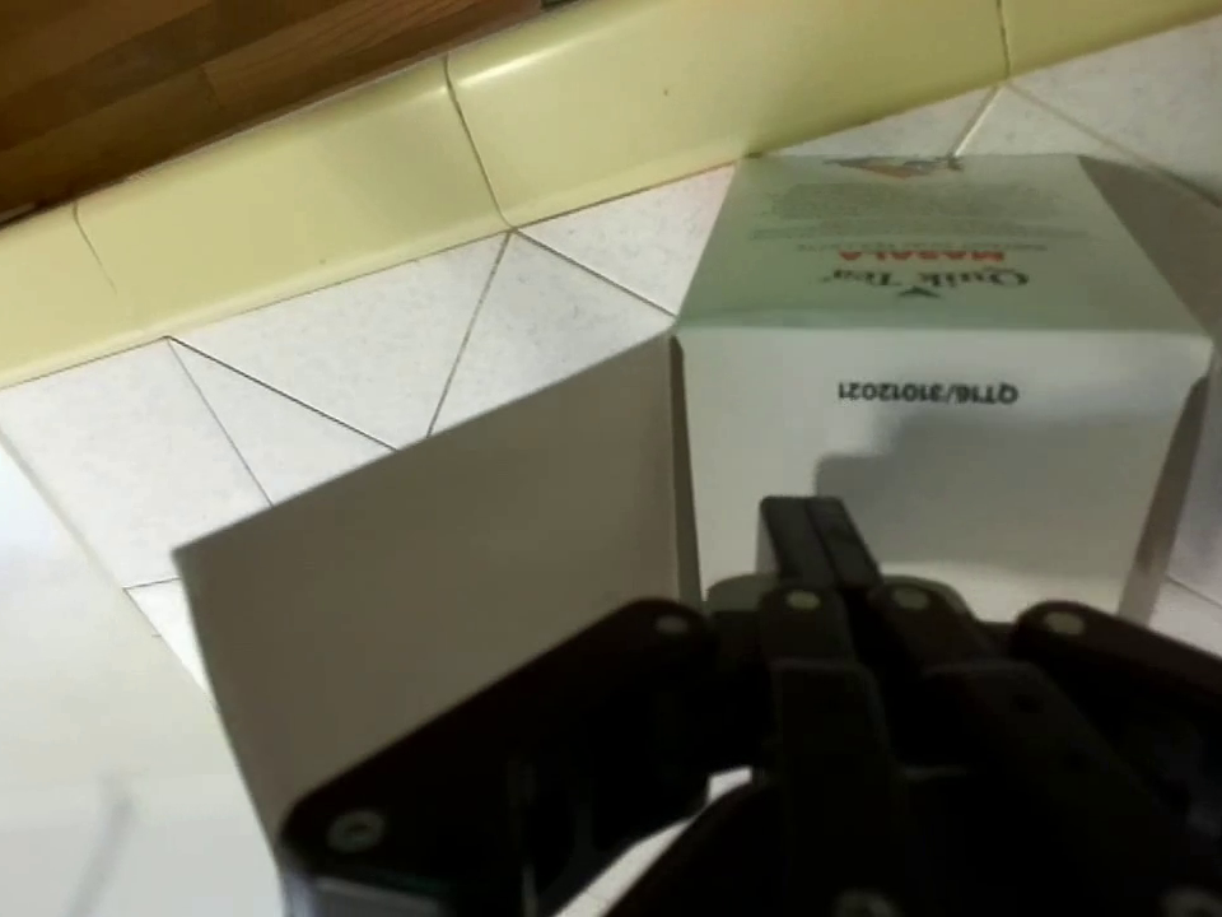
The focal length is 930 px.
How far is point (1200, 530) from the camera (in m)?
0.319
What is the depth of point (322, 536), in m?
0.134
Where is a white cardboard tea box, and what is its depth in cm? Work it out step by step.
Location: (945, 341)
Edges: (684, 390), (1195, 386)
Size in pixels = sqrt((1195 - 684)**2 + (390 - 386)**2) = 511 px
Real size ~ 9.0 cm
Distance from the camera = focal length * real size / size in pixels = 930 * 9.0 / 511 = 16.4 cm
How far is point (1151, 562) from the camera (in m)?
0.185
